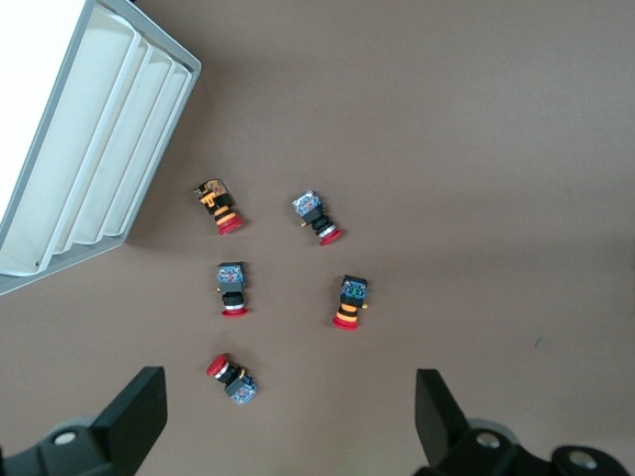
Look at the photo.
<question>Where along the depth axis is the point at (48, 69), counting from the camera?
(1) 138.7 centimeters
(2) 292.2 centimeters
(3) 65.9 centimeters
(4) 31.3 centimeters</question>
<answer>4</answer>
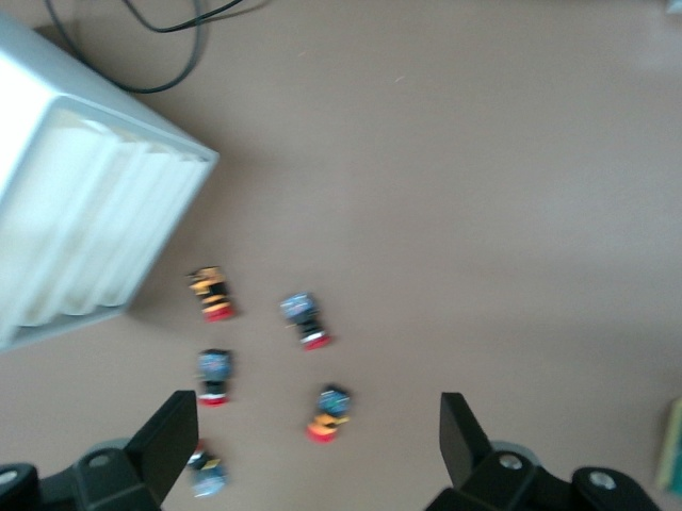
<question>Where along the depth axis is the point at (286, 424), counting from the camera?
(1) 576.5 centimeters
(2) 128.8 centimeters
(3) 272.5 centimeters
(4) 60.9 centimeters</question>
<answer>4</answer>
